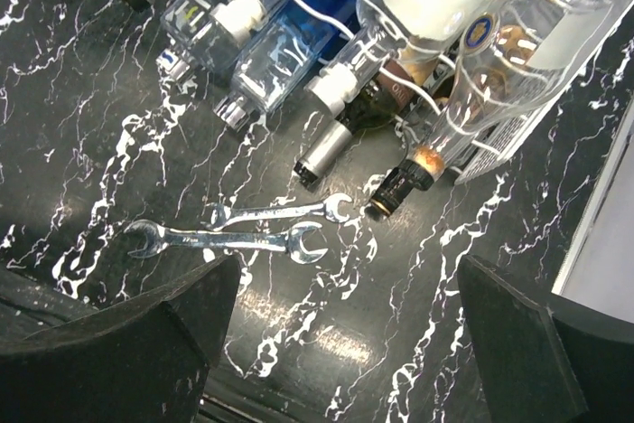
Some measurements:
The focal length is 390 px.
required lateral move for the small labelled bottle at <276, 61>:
Left
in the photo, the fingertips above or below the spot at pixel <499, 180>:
Below
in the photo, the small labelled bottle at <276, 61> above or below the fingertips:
Above
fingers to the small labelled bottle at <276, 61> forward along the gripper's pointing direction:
11.3 inches
